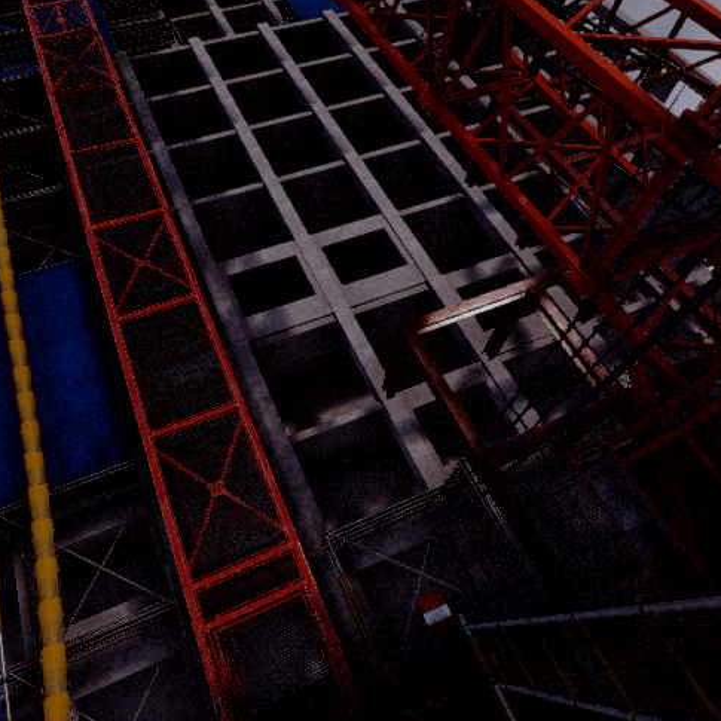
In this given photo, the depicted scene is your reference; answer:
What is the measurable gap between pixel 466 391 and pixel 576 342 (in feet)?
19.8

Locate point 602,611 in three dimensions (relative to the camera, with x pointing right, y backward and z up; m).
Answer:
(1.16, -2.28, -1.22)

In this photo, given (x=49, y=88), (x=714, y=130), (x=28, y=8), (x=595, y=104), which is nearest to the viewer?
(x=714, y=130)

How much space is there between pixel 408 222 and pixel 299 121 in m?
8.25

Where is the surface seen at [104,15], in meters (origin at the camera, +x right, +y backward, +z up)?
(-18.05, -34.39, 23.96)

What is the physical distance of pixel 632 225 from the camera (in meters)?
6.92

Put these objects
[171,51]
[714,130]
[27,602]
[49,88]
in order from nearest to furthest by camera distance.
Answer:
[714,130] → [27,602] → [49,88] → [171,51]

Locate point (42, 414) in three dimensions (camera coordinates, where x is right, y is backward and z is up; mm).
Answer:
(-9241, -13095, -1589)

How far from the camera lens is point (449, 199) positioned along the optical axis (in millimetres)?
22095

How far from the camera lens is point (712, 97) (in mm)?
6496

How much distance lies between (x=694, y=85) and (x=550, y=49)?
1616 cm

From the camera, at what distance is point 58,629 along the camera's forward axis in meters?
9.49

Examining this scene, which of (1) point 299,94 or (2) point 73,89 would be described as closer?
(2) point 73,89

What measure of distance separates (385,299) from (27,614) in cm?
1532

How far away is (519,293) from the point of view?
14.4 meters

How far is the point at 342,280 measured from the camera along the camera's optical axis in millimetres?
23075

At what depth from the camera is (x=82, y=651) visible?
11.3m

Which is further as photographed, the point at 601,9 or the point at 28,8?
the point at 601,9

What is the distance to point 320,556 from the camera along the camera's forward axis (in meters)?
13.3

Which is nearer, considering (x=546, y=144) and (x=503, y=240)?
(x=546, y=144)

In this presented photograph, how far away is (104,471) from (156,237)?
25.3 ft

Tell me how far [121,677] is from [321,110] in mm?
24608

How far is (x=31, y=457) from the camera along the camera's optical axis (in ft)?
38.7
